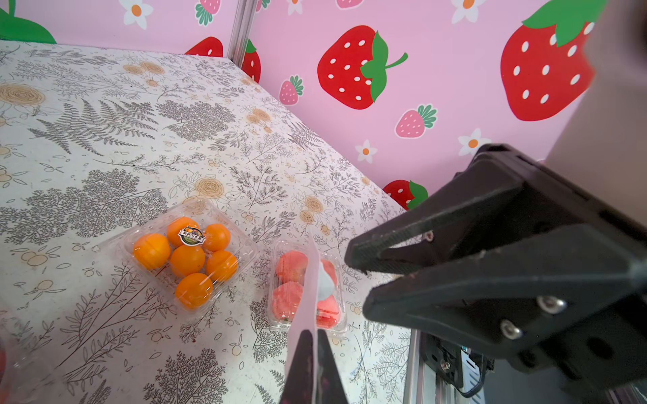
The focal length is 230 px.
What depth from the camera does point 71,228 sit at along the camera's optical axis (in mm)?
222

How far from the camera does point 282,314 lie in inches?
9.22

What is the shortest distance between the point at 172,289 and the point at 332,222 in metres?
0.27

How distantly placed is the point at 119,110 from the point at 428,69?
1.923ft

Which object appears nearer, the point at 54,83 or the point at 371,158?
the point at 54,83

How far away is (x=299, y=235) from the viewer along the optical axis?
362mm

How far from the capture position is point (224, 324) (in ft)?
0.76

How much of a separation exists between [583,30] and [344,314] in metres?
0.58

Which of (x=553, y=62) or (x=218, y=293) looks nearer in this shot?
(x=218, y=293)

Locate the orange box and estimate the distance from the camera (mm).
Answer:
(185,259), 227 mm

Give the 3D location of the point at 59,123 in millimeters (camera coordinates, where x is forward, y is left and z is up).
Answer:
(284, 322, 102)

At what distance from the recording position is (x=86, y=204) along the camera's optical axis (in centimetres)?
24.1

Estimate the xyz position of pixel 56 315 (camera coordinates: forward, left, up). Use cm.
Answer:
(18.1, 20.8, -8.0)

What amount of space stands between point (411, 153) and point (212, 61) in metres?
0.57

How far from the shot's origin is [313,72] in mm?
620

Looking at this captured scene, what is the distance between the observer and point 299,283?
0.847 ft

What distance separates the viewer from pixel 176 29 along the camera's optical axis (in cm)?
52.5
